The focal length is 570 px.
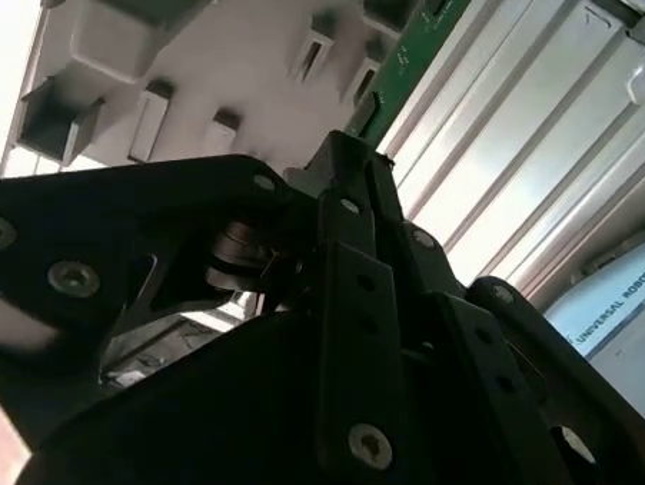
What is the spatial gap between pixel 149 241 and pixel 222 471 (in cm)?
4.4

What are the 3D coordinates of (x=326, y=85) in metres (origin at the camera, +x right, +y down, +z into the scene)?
(0.003, -0.100, 0.356)

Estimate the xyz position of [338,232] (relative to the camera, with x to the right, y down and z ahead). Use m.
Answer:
(0.003, -0.002, 0.113)

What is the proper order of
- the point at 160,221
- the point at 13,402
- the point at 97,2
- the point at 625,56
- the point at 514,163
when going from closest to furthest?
the point at 13,402
the point at 160,221
the point at 97,2
the point at 625,56
the point at 514,163

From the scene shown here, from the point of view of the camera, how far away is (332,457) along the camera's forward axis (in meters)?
0.064

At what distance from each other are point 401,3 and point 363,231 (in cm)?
24.0

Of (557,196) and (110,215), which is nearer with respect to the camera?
(110,215)

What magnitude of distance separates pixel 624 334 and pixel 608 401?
37.7 cm

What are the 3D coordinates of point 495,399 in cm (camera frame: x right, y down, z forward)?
(2.5, 2.2, 8.3)

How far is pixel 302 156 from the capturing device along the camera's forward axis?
386 millimetres

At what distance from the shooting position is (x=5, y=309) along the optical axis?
6.8 centimetres

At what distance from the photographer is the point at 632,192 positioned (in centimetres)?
39.9

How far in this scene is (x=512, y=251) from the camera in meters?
0.433

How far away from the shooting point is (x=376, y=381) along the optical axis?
3.03 inches

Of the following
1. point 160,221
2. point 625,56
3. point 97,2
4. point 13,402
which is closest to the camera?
point 13,402

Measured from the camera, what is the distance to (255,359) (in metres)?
0.080

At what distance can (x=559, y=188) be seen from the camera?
0.400m

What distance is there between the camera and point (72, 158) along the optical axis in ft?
1.160

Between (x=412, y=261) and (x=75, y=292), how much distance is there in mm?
71

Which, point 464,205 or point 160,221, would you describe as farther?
point 464,205

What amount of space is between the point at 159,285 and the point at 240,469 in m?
0.048

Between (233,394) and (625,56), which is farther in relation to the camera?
(625,56)

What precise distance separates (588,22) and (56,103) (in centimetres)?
34.1
